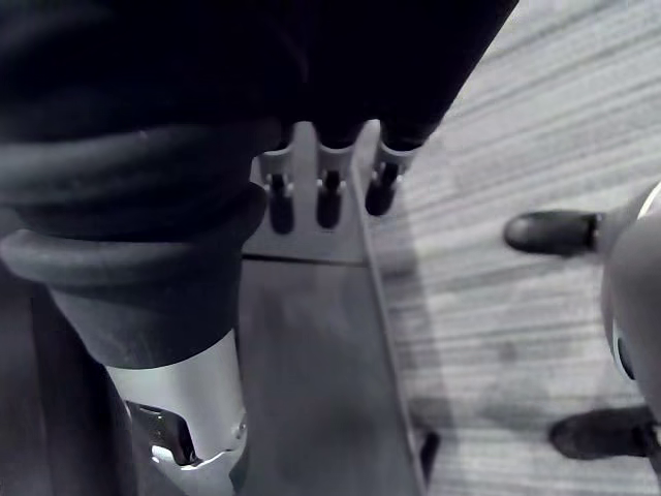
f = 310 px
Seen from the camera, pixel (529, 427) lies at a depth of 520 millimeters.
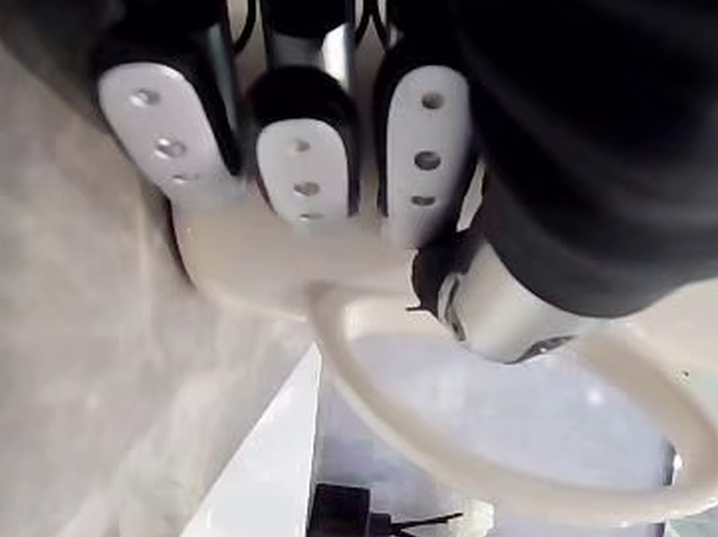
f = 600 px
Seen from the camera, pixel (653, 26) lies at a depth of 48 millimeters.
